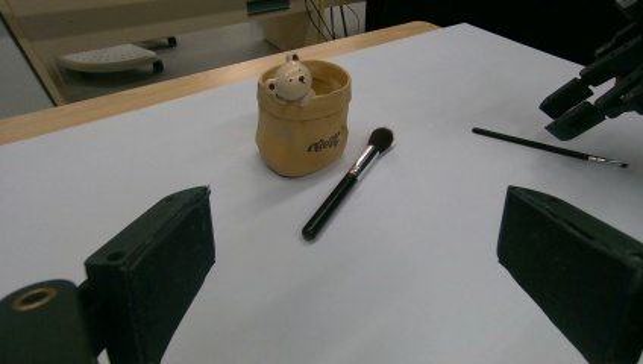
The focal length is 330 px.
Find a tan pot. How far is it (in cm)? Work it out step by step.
Pixel: (302, 132)
Edge pixels: (259, 116), (346, 121)
Span in the image = sqrt((346 - 259)^2 + (121 - 116)^2) = 87 px
Real span ≈ 7.3 cm
Depth = focal length * real span / span in the image = 330 * 7.3 / 87 = 27.7 cm
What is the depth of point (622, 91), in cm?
26.5
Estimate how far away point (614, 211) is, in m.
0.281
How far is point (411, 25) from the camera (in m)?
0.679
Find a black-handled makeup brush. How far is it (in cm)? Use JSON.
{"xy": [381, 140], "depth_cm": 31.9}
